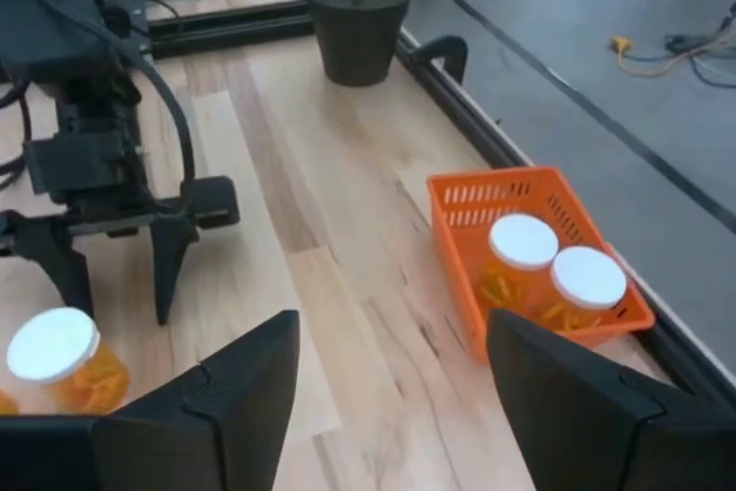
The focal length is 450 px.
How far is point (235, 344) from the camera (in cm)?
8.5
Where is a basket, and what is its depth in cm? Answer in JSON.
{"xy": [475, 197], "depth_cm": 37.4}
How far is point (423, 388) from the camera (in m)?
0.305
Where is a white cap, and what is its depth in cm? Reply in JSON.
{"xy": [55, 341], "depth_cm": 25.0}
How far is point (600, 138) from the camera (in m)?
1.878
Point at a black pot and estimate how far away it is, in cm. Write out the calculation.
Pixel: (358, 25)
Edge pixels: (318, 43), (395, 43)
Apparent span = 395 − 318 = 77 px
Physical span ≈ 8.8 cm
Distance = focal length × physical span ÷ apparent span = 450 × 8.8 ÷ 77 = 51.4 cm
